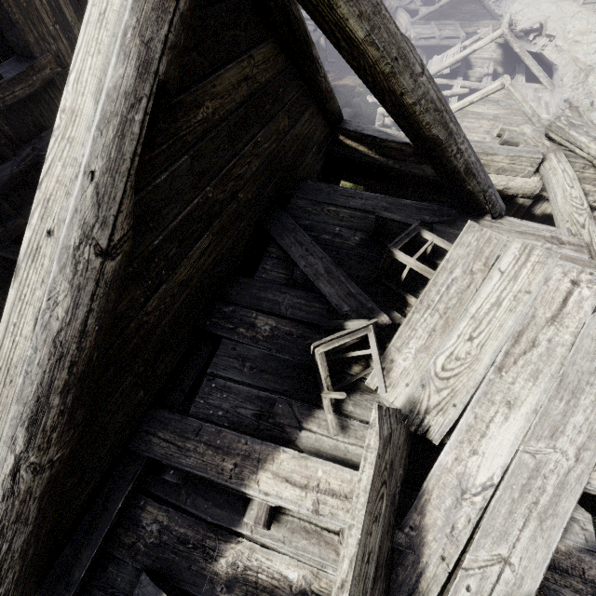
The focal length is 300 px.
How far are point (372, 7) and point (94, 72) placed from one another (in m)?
1.96

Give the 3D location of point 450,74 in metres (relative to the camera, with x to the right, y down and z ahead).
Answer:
(12.09, -17.78, 23.66)

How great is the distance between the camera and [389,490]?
202cm

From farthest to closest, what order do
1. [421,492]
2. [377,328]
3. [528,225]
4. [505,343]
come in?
[528,225]
[377,328]
[505,343]
[421,492]

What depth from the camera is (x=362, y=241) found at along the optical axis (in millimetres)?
3879

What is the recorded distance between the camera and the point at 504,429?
6.95ft

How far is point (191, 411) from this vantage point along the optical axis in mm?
2660

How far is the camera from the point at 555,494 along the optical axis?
6.25 feet

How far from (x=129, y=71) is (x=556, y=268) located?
315cm

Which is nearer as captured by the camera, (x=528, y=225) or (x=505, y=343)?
(x=505, y=343)

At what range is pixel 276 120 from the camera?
356 cm

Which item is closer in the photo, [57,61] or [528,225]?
[528,225]

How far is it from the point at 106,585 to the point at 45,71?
738cm

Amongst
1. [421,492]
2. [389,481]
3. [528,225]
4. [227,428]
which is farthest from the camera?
[528,225]

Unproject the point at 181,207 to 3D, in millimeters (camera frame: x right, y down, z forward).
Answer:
(-920, -715, 2346)

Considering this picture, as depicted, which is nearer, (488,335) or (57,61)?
(488,335)

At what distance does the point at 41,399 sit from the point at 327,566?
226 cm

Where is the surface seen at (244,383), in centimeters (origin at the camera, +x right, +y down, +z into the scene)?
(-51, 80, 281)

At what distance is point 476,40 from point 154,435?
110 ft

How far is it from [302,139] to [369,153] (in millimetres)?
2511

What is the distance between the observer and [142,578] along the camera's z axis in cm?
210

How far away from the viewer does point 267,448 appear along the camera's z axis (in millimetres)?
2449

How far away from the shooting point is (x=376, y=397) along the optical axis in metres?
2.76
